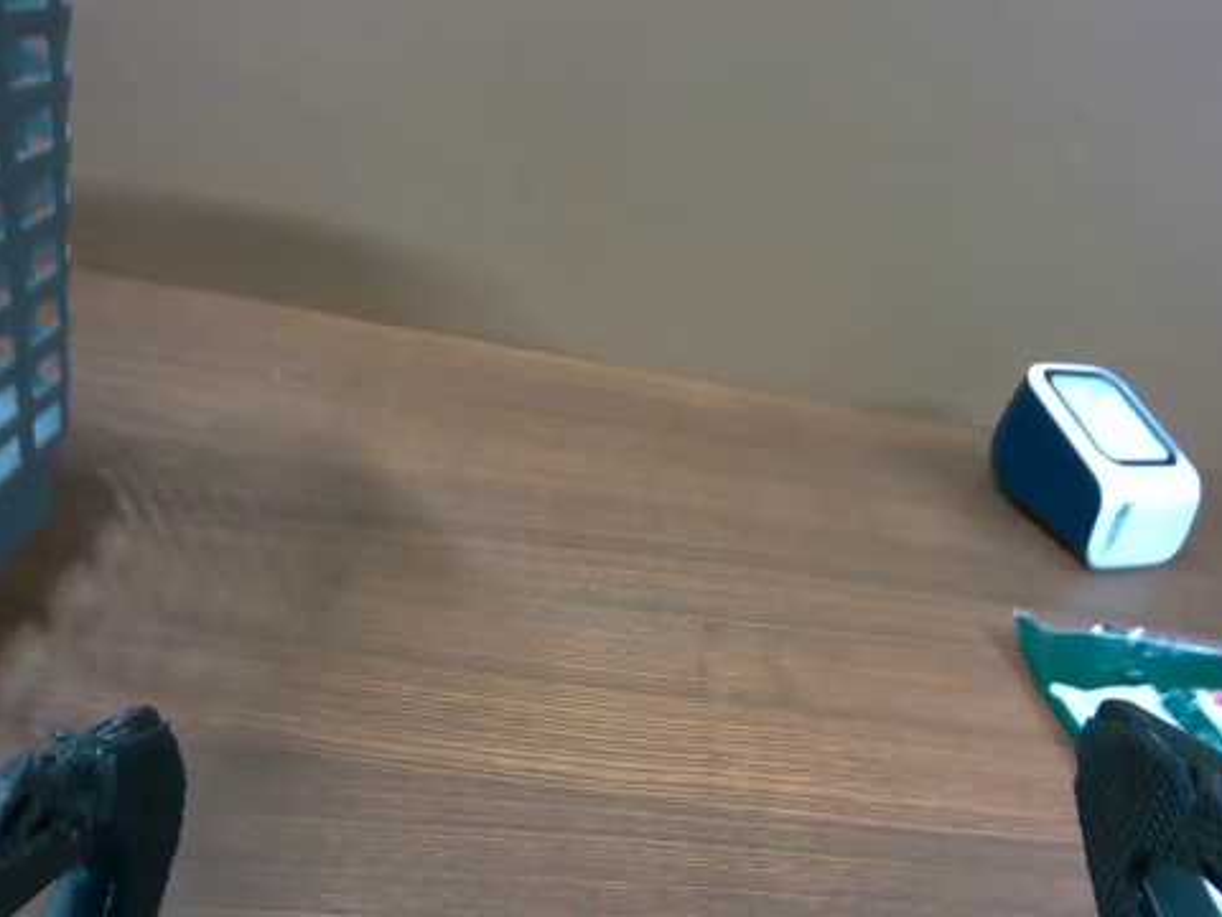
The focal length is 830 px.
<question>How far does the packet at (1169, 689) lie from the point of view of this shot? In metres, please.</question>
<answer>Roughly 0.401 m.</answer>
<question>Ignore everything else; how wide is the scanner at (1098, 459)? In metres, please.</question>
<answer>Roughly 0.139 m.</answer>
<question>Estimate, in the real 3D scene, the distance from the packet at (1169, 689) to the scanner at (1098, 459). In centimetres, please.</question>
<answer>Roughly 14.9 cm.</answer>
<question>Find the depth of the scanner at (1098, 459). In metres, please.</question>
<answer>Roughly 0.498 m.</answer>
